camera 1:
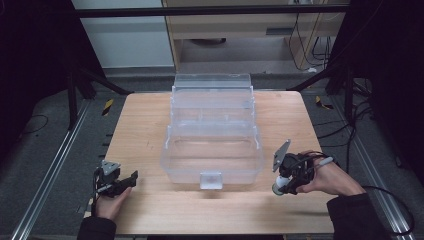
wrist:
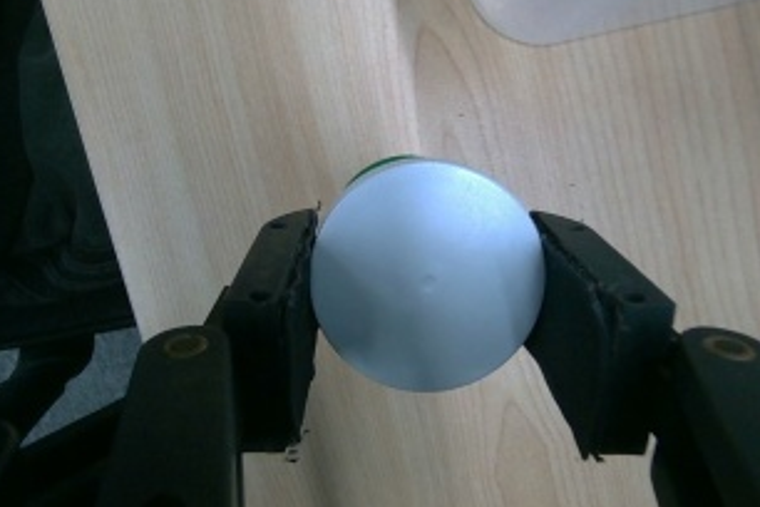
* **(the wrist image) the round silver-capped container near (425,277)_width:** 4 centimetres
